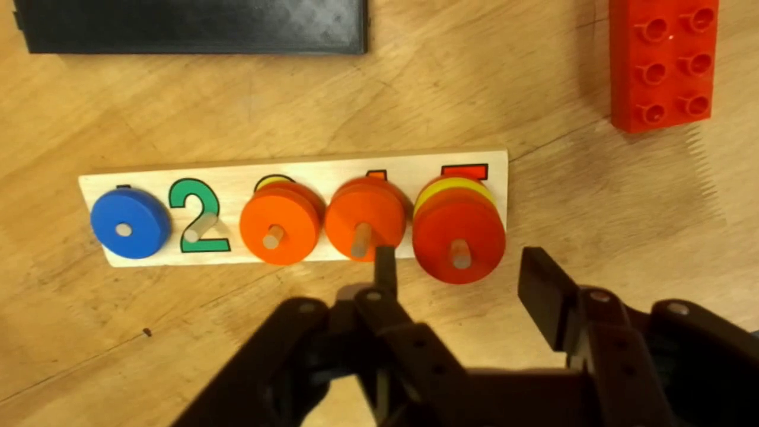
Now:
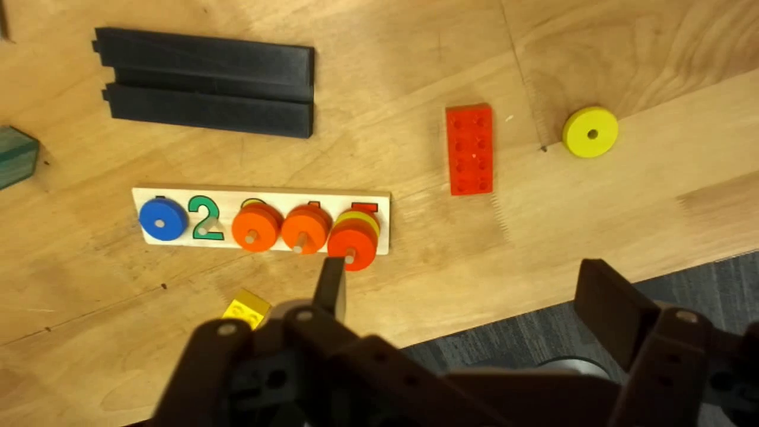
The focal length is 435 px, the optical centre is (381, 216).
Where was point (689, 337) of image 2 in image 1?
on the gripper
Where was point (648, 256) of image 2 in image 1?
out of view
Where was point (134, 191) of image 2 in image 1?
[82, 181]
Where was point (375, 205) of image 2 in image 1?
[482, 168]
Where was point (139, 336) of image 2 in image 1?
[120, 409]
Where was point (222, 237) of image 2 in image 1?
[227, 246]
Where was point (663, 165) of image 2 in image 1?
out of view
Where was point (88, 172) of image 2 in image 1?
[14, 160]
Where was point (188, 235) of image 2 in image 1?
[174, 247]
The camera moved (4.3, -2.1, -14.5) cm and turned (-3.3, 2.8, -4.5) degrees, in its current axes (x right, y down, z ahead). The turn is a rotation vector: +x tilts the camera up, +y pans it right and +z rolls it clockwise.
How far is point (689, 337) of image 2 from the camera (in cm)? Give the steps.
In image 1: it moves with the camera, so can't triangulate
Estimated depth ≈ 10.7 cm
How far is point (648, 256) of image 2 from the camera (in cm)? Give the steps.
In image 1: out of view, so can't triangulate
Estimated depth ≈ 35.9 cm
